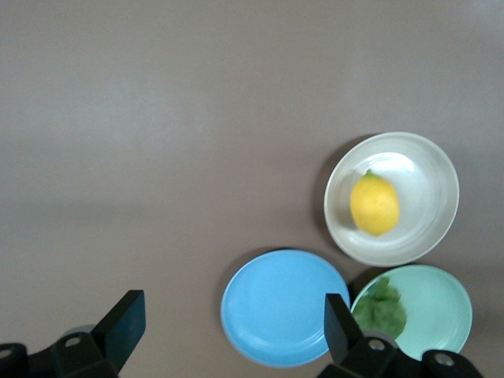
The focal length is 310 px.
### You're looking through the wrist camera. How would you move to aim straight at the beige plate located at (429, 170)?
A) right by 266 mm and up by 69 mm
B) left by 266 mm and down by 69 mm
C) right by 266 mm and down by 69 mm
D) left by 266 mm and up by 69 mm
A

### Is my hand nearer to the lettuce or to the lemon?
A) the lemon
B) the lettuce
A

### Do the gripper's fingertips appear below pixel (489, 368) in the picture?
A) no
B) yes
A

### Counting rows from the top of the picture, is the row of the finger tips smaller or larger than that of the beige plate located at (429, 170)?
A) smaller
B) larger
B

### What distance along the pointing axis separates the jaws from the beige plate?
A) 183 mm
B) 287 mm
B

